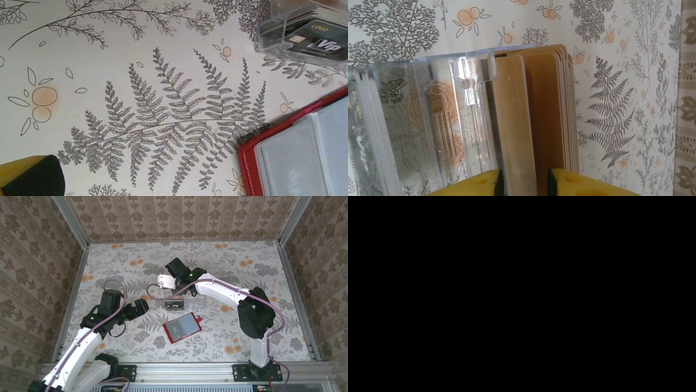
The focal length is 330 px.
distance left right from fingers to the black VIP card near [329, 43]? (Unit: millimetres) Roughly is fine. Use signs: + is right.
Answer: 88
Determine the axial distance between the fingertips and the black VIP card near [329, 43]. (Unit: millimetres) Roughly is fine.
Answer: 165
